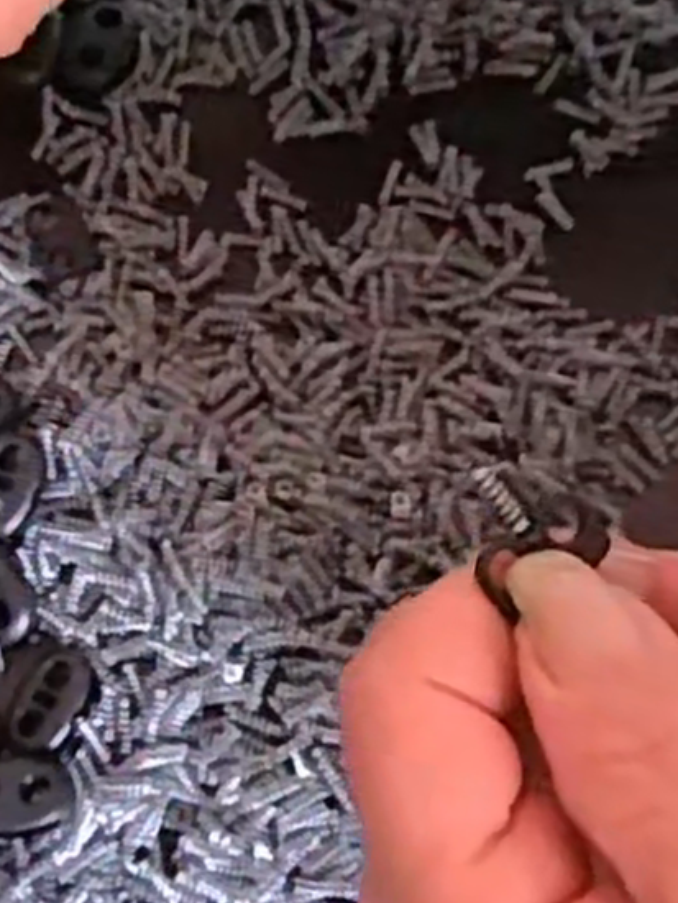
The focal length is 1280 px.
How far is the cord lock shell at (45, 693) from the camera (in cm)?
24.5
